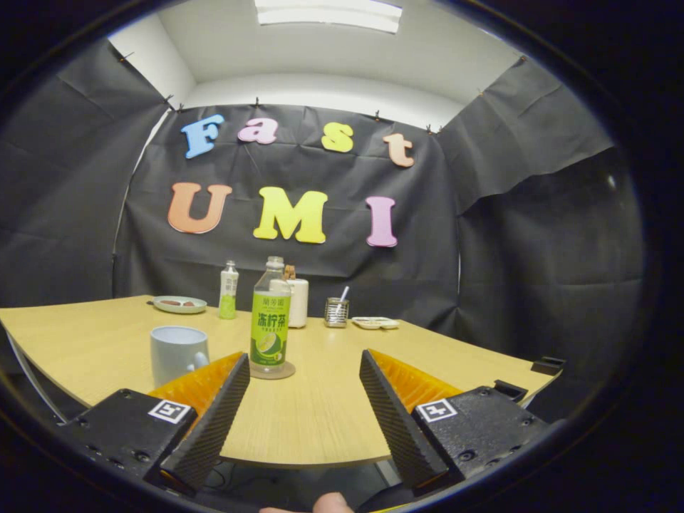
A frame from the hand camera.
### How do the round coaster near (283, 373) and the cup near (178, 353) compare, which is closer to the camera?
cup

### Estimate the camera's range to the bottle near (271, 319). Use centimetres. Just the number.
31.6

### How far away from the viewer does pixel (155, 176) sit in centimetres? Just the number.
86.0

